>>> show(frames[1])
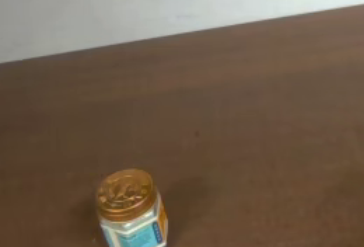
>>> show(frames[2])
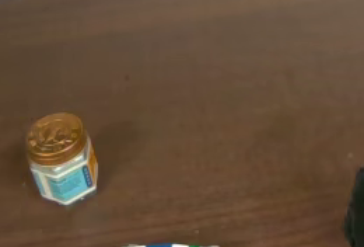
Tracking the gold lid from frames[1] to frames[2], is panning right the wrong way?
Yes.
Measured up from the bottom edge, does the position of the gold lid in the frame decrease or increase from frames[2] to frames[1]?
Decrease.
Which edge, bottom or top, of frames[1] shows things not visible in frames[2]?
Top.
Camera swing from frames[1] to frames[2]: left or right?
Right.
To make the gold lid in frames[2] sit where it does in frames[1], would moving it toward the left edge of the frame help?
No.
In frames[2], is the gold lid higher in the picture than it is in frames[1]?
Yes.
